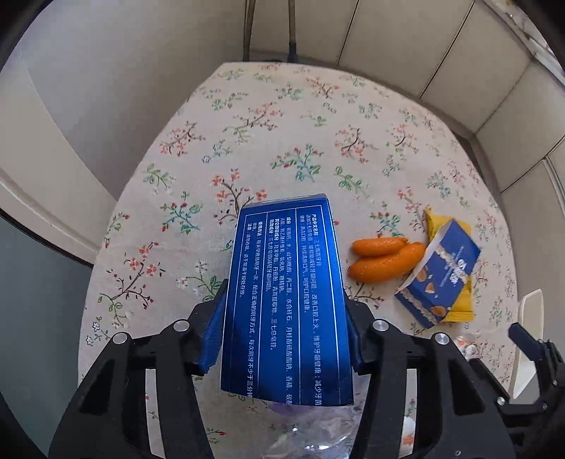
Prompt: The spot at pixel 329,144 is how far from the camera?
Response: 0.230m

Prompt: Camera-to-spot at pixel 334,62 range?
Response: 0.679m

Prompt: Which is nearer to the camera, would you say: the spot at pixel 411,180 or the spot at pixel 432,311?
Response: the spot at pixel 432,311

